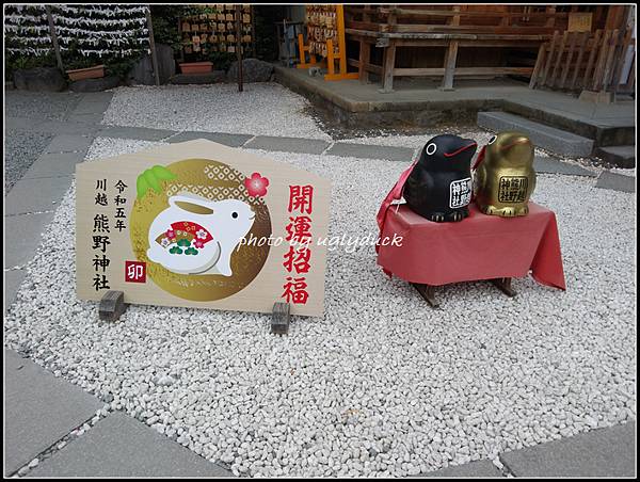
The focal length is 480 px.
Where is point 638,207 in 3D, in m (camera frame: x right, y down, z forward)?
(2.80, -0.30, 4.21)

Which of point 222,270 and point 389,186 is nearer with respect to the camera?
point 222,270

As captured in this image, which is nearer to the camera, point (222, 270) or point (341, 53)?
point (222, 270)

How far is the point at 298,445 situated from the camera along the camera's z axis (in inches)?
72.0

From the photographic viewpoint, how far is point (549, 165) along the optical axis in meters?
5.23

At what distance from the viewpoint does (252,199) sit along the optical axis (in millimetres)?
2340

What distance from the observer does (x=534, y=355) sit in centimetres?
235

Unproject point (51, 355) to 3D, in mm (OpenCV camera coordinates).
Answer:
(-1266, 541, 2256)

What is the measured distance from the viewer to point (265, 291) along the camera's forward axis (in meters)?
2.46

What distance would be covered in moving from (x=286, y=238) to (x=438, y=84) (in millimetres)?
6502

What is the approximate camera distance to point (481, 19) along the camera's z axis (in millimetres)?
7578

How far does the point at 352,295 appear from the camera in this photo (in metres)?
2.82

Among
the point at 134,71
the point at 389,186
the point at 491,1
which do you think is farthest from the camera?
the point at 134,71

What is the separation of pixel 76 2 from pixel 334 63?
4.78 meters

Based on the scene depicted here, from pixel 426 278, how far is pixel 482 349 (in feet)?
1.53

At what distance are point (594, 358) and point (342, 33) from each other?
7.10 m

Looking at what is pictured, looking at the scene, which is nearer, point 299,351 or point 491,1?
point 299,351

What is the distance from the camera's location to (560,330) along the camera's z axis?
8.36 ft

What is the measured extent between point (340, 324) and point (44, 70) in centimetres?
862

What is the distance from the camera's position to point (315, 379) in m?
2.16

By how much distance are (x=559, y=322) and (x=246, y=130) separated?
5.03 metres

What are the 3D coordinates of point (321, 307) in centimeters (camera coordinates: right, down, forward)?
(1, 34, 247)

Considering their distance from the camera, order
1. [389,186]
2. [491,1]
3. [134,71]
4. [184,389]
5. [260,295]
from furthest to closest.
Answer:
[134,71], [491,1], [389,186], [260,295], [184,389]
